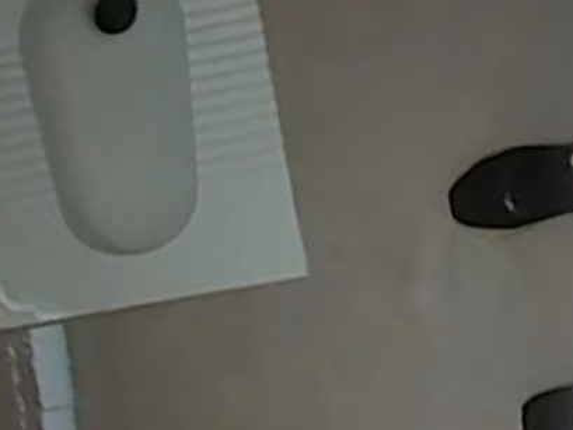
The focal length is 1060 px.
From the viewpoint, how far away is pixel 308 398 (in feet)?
5.017

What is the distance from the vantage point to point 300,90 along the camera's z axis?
149.2 cm

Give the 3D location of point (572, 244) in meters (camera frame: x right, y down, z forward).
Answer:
(0.386, 0.039, 1.447)

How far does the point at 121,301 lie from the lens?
1.497m

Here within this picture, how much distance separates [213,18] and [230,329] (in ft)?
1.451

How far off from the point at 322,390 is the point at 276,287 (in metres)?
0.164

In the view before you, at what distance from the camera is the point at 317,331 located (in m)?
1.495

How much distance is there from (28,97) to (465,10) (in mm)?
625

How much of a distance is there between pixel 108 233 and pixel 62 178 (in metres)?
0.100

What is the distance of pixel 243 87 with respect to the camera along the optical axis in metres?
1.494

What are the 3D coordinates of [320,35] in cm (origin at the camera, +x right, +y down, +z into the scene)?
(4.7, -25.3, 149.1)

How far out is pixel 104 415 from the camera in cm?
181.4

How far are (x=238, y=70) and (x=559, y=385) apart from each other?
2.022 feet

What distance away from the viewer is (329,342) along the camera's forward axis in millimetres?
1494

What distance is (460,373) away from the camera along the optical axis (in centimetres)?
147.0

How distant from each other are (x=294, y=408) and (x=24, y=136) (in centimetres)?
54.8

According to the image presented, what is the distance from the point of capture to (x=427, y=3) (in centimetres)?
146.9

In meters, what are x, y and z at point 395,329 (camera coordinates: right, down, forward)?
(0.151, 0.159, 1.481)
